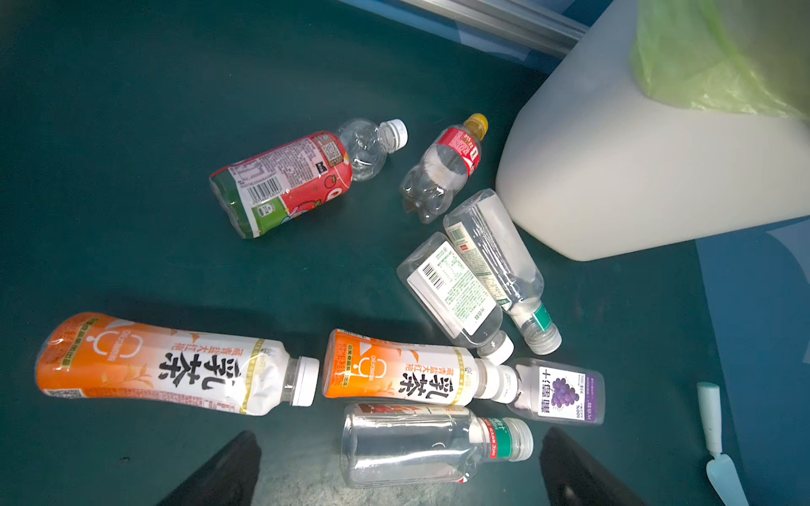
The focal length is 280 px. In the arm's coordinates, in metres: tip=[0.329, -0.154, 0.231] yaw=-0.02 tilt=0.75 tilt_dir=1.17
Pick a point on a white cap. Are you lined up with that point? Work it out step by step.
White cap: pixel (305, 387)
Where the gripper would land if it went straight down: (335, 380)
Error right in the picture ≈ -0.024 m
Error up in the picture ≈ -0.005 m
Picture right, in the arm's axes = (cos(yaw), sin(yaw)) = (cos(-0.02), sin(-0.02)) = (1.000, -0.020)
Picture up, in the arm's axes = (-sin(yaw), cos(yaw)) = (0.020, 1.000)
Move = error right × picture right + error up × picture up = -0.024 × (1.000, -0.020) + (-0.005) × (0.020, 1.000) = (-0.024, -0.005) m
Target = tip + move = (0.329, -0.154) + (-0.024, -0.005) = (0.305, -0.159) m
Length of the move = √((-0.024)² + (-0.005)²) = 0.025 m
Lined up (within 0.02 m)? 0.025 ≥ 0.02, so no
